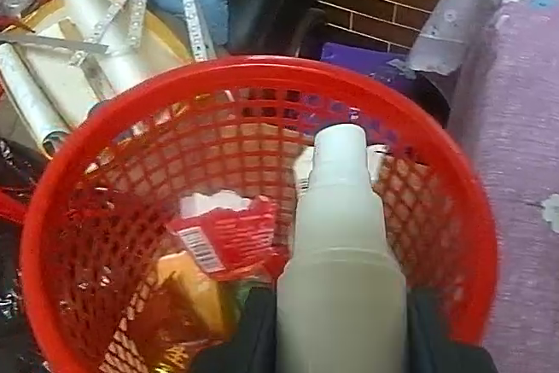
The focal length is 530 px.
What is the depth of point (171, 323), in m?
0.250
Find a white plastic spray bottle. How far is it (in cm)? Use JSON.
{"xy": [343, 331], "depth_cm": 10.0}
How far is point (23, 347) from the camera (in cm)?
49.5
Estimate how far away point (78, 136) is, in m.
0.232
